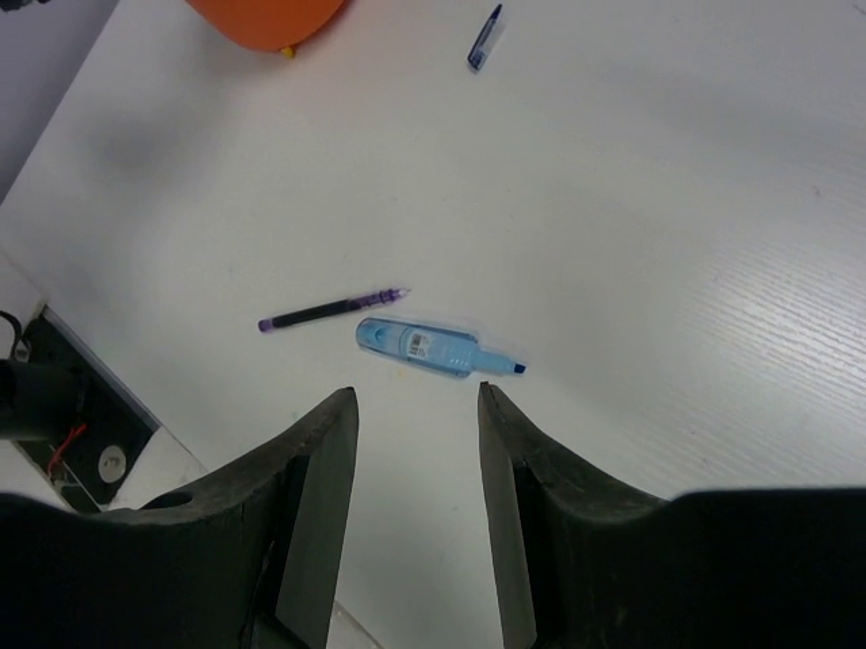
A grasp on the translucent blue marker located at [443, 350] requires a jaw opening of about 26 mm.
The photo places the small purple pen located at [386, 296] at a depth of 357 mm.
